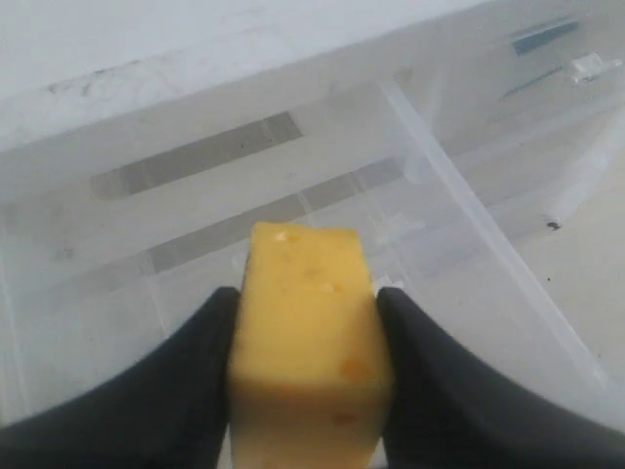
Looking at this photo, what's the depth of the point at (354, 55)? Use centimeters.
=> 14.8 cm
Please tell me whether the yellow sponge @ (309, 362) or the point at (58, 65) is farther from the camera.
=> The point at (58, 65)
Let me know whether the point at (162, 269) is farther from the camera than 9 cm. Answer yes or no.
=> Yes
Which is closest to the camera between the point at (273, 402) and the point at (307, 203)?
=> The point at (273, 402)
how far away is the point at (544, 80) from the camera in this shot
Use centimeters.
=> 22.8 cm
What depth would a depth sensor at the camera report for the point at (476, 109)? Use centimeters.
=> 21.9 cm
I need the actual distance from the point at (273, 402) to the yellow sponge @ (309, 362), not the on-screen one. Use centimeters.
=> 1.0 cm
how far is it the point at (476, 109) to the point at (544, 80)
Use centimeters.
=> 3.9 cm
